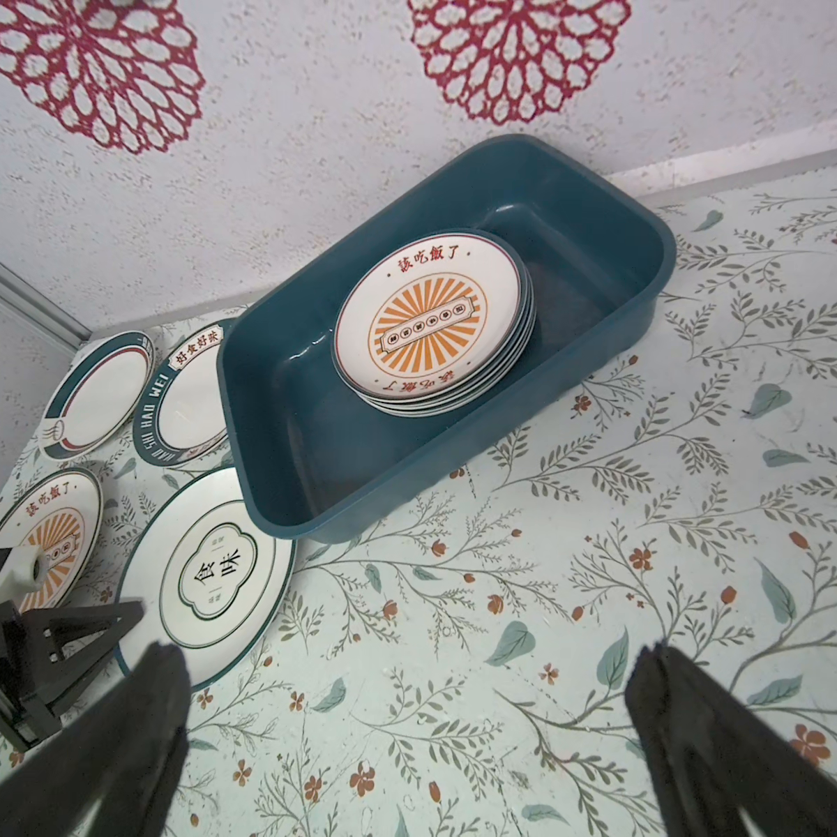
Should the jaws be shifted right to match up with the plastic bin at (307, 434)? Format: JSON -> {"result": false}
Does the black quatrefoil emblem appear on the left or right relative to the tool tip? Format: JSON -> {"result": "left"}
How far ahead of your fingertips is the plastic bin, counting only the way the gripper faces, in cm? Format: JSON -> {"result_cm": 32.4}
Measured only along the gripper's pointing direction, how far away from the fingertips is the black quatrefoil emblem, in cm? Format: JSON -> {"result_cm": 24.5}
